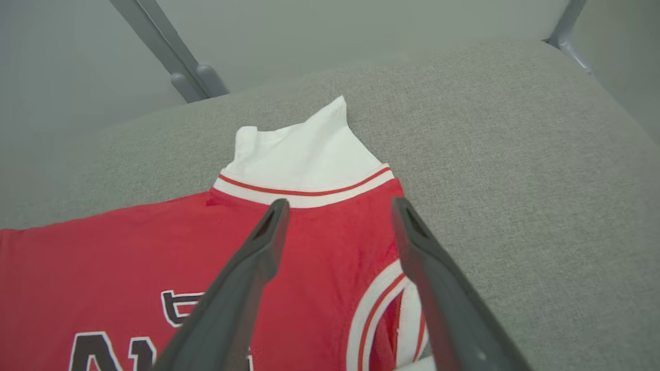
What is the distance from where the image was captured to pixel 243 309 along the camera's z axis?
65 millimetres

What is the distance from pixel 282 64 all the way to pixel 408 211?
61.7 centimetres

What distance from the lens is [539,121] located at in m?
0.241

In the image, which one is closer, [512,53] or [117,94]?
[512,53]

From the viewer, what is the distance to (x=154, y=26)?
49.5cm

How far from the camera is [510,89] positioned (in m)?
0.266

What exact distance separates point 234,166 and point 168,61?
1.663 ft

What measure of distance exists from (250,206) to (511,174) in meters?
0.225

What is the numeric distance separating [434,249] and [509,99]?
0.857 ft

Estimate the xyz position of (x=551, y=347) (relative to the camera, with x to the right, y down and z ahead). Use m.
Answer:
(0.143, 0.105, 0.157)

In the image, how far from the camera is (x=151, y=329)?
0.184 meters

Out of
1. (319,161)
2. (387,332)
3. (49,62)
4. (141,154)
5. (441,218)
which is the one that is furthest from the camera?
(49,62)

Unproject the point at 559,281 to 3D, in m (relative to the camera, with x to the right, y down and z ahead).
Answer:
(0.162, 0.068, 0.174)

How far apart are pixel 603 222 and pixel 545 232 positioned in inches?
1.96

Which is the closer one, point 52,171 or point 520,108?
point 520,108

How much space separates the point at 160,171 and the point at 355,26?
51.2 cm

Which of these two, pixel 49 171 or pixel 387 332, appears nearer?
pixel 387 332

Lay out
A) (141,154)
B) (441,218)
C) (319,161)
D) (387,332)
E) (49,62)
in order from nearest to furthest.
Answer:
(387,332)
(441,218)
(319,161)
(141,154)
(49,62)

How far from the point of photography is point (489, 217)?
199 mm

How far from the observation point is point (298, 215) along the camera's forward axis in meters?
0.212

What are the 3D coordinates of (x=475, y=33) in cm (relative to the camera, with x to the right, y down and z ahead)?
(36.7, -38.3, 62.6)

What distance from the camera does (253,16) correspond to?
512 mm

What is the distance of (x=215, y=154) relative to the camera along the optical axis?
10.42 inches
